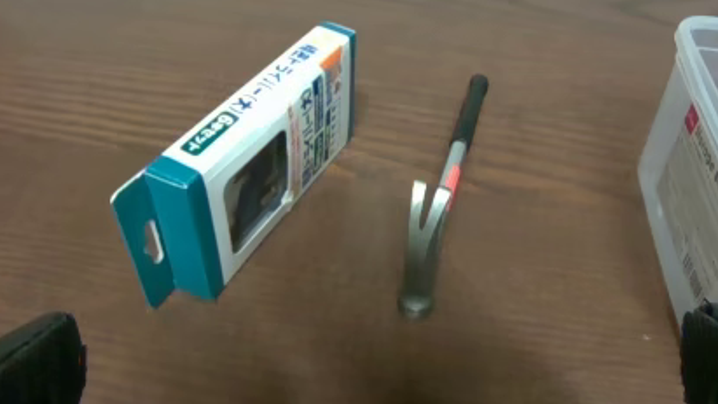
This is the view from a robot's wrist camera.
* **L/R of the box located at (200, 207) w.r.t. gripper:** left
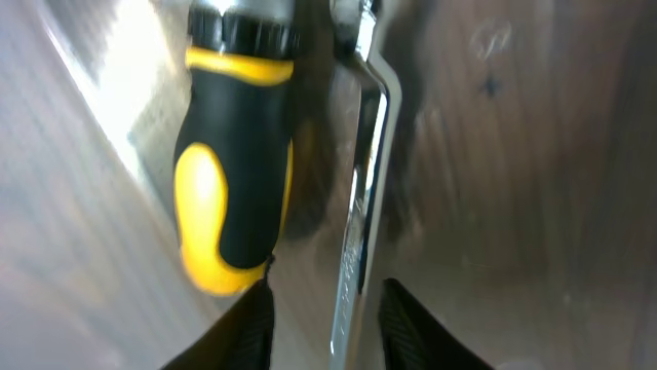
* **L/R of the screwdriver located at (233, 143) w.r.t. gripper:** left
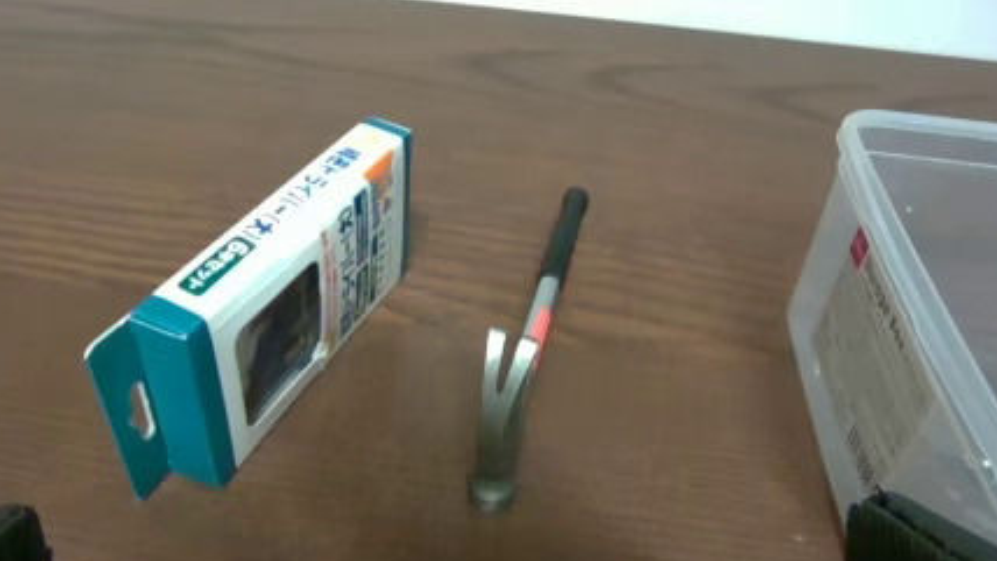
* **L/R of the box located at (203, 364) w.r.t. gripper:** left
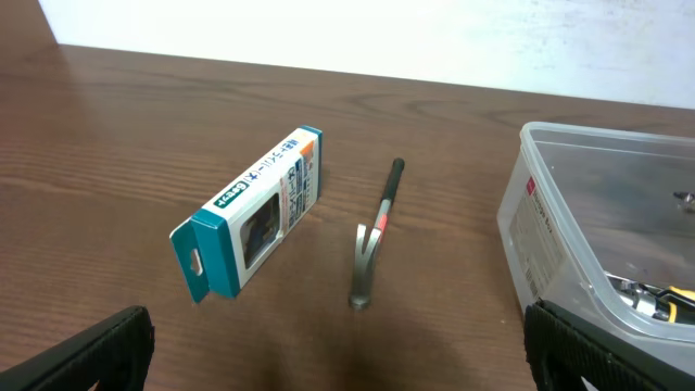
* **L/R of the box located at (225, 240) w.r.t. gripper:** left
